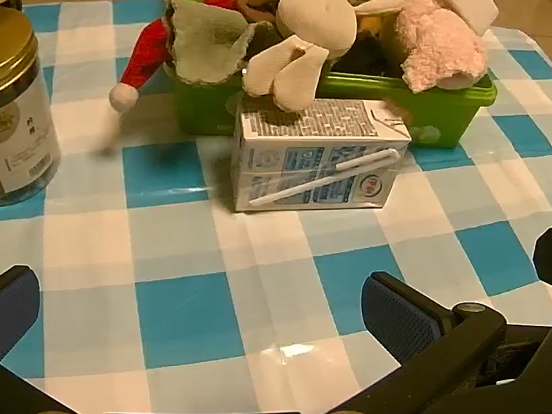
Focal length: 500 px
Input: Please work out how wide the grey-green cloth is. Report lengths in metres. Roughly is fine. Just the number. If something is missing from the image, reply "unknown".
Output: 0.04
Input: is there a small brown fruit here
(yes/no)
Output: No
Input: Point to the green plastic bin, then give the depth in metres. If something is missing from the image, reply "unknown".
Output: (447, 110), 0.34 metres
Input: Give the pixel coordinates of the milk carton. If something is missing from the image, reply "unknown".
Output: (316, 154)
